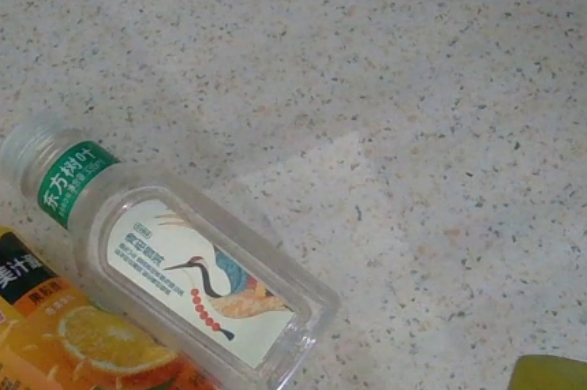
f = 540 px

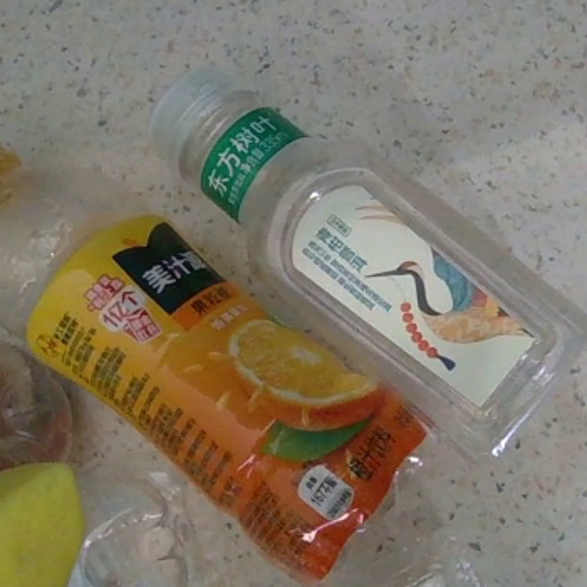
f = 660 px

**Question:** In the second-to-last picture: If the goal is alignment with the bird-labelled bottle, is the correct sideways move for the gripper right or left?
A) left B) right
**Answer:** A)

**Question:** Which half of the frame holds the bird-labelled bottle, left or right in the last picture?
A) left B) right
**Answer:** B)

